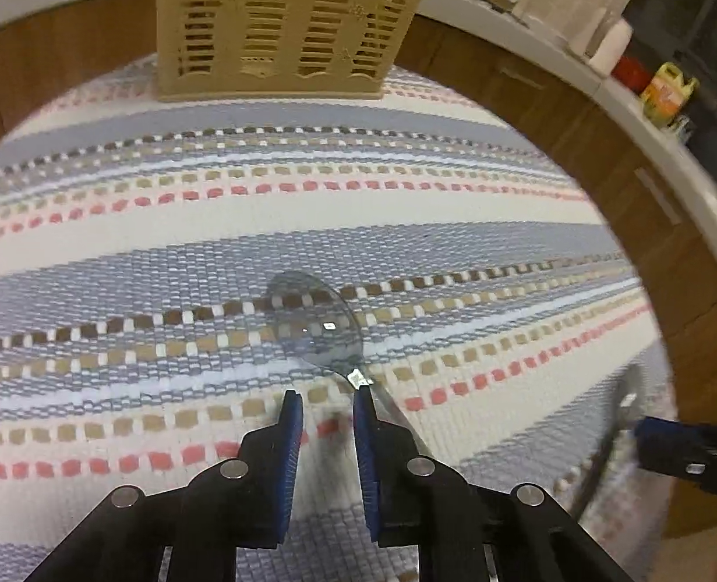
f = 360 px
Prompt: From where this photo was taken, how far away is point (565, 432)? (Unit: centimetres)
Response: Point (565, 432) sits about 15.8 cm away.

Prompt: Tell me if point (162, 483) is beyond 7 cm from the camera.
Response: Yep

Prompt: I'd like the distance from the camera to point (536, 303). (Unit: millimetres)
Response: Around 198 mm.

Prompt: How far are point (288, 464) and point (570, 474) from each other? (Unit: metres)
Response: That's roughly 0.156 m.

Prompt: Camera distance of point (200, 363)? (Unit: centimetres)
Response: It's 12.3 cm away.

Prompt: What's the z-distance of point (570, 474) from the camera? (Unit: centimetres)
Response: 14.7 cm.

